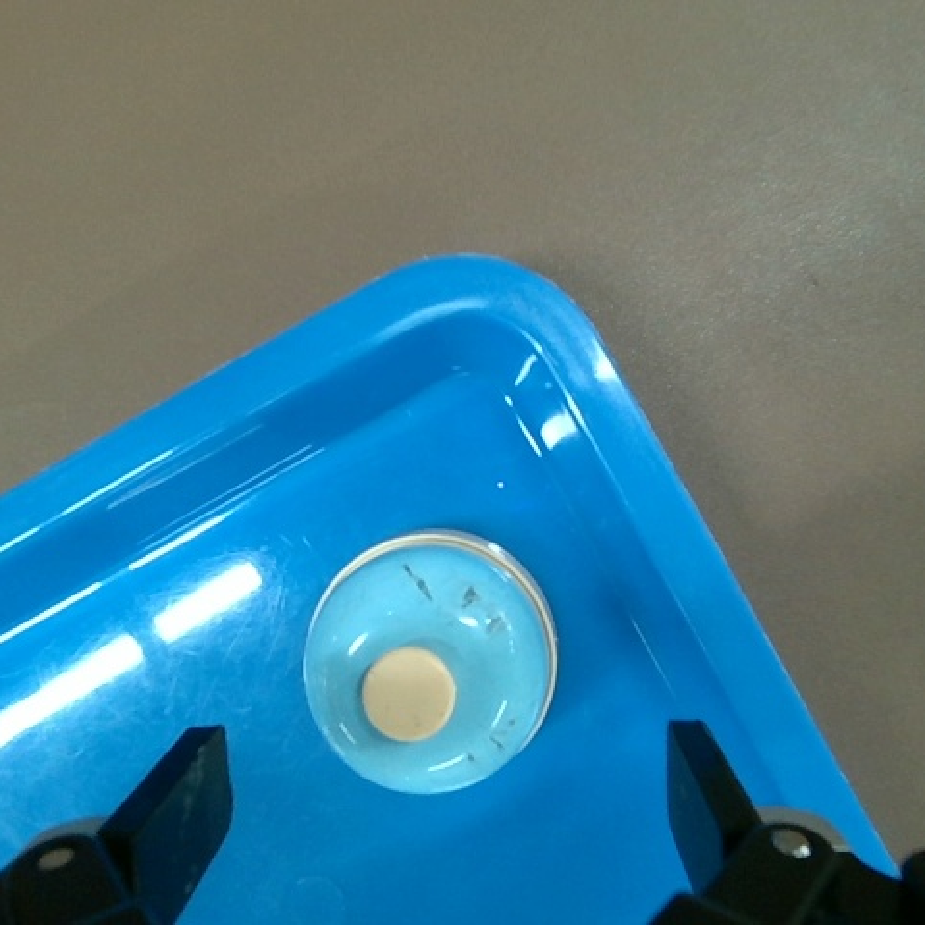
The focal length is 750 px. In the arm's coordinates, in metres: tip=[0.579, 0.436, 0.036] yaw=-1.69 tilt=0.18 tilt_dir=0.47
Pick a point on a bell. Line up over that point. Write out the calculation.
Bell: at (428, 658)
Where the gripper would land: (448, 733)
Gap right in the image ~ -0.004 m
Gap up in the image ~ 0.018 m
Image right, in the arm's axes = (cos(yaw), sin(yaw)) = (cos(-1.69), sin(-1.69)) = (-0.119, -0.993)
Image up, in the arm's axes = (-sin(yaw), cos(yaw)) = (0.993, -0.119)
Move = gap right * image right + gap up * image up = -0.004 * (-0.119, -0.993) + 0.018 * (0.993, -0.119) = (0.018, 0.002) m
New position = tip + move = (0.579, 0.436) + (0.018, 0.002) = (0.597, 0.438) m
Distance to move = sqrt(0.018**2 + 0.002**2) = 0.018 m
Already lined up (within 0.02 m)? 0.018 < 0.02, so yes
